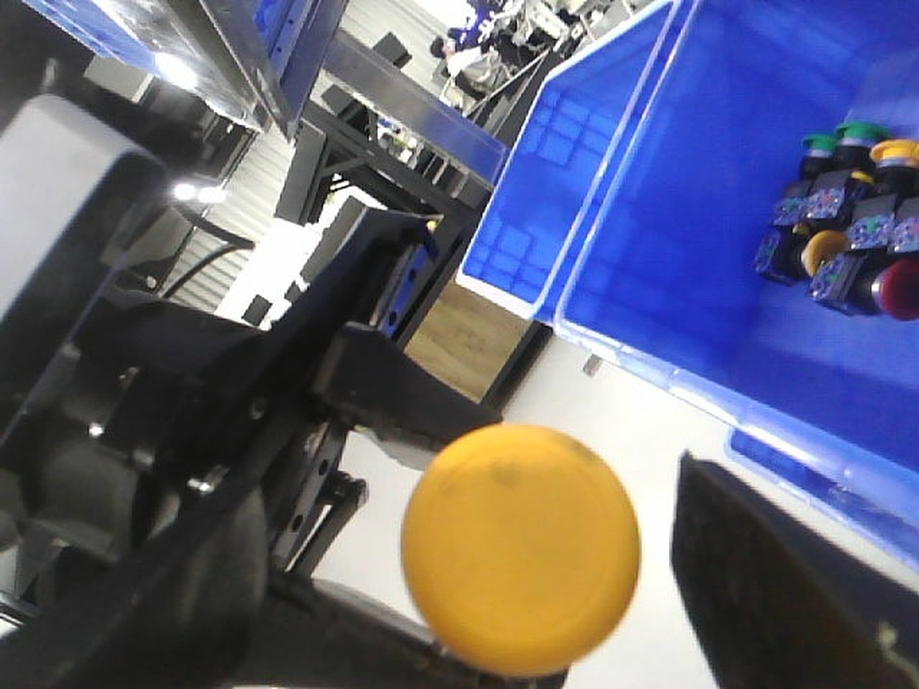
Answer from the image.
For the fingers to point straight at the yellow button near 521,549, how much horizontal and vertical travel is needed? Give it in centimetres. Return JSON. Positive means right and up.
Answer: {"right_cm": 0.7, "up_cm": 0.0}
